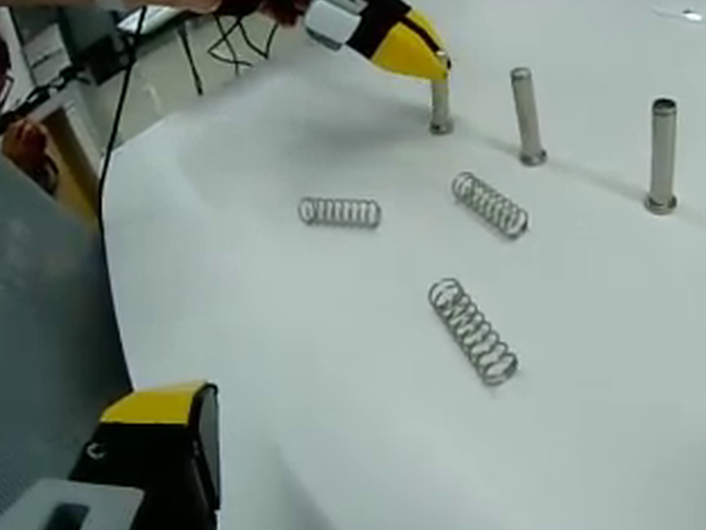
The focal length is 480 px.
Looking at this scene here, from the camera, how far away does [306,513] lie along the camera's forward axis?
0.163m

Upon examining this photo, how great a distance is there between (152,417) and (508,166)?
241mm

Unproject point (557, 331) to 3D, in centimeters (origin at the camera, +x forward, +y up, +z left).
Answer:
(17.8, -2.9, -8.0)

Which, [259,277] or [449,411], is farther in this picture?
[259,277]

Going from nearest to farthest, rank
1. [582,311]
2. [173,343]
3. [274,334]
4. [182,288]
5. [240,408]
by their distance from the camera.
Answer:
[582,311] < [240,408] < [274,334] < [173,343] < [182,288]

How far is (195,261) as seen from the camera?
0.312 meters

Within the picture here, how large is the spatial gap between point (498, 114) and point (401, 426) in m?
0.240

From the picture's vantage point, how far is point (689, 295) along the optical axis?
161 mm

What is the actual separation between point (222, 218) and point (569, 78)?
0.947ft

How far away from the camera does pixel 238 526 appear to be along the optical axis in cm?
16.7

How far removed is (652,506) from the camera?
0.116 m

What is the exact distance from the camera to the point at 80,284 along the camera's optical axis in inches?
13.30

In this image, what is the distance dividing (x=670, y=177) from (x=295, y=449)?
207mm

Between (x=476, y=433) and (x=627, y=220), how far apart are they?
0.422 ft

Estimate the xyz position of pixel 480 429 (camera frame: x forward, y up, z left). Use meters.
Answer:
(0.163, -0.060, -0.043)

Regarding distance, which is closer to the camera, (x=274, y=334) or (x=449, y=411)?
(x=449, y=411)

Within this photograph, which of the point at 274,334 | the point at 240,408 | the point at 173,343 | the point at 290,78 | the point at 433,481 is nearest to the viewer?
the point at 433,481

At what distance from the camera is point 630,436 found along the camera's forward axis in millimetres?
136

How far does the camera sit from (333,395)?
7.80 inches

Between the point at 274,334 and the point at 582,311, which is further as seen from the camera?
the point at 274,334

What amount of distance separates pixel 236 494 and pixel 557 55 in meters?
0.407

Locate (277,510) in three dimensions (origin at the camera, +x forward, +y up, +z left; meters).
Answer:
(0.167, -0.094, 0.034)

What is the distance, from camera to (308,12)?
0.838 feet
